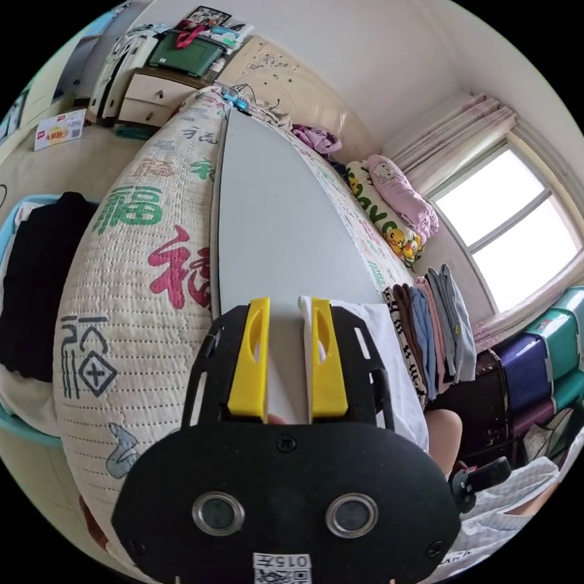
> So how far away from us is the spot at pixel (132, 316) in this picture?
13.0 cm
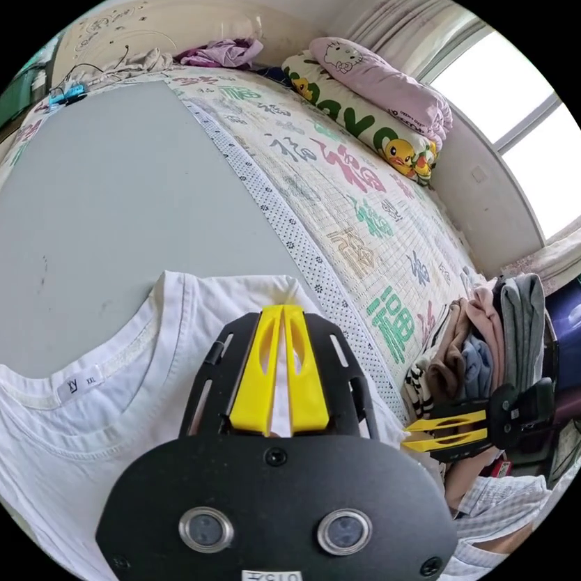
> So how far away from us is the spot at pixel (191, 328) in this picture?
14.4 cm
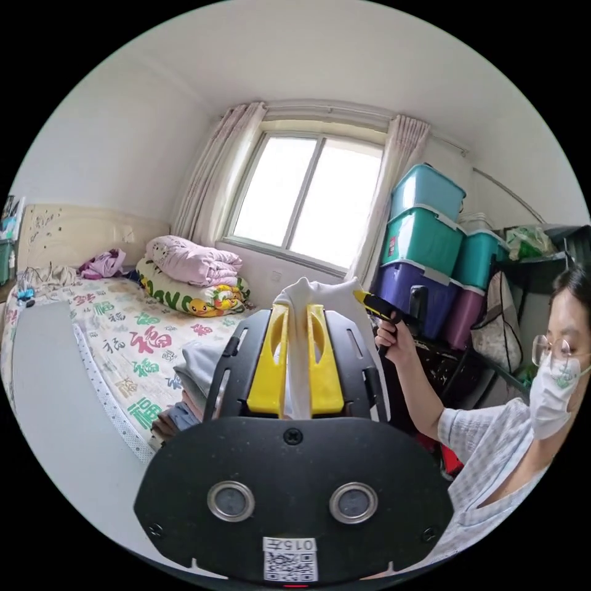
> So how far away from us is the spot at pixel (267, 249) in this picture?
163.2 cm
